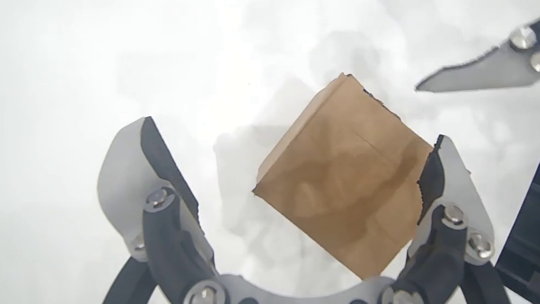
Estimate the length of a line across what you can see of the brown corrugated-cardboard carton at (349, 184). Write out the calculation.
Real size ≈ 7.4 cm
Opposite edges: (309, 235), (400, 120)
Size in the image = √((400 - 309)² + (235 - 120)²) = 147 px
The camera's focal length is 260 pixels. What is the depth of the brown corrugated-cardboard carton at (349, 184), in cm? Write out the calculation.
Distance from the camera = focal length · real size / size in the image = 260 · 7.4 / 147 = 13.1 cm
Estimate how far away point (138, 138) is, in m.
0.082
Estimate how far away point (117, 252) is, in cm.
18.9
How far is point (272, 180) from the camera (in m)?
0.130
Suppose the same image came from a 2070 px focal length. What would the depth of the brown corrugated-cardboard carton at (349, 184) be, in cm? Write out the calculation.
Distance from the camera = focal length · real size / size in the image = 2070 · 7.4 / 147 = 104.2 cm
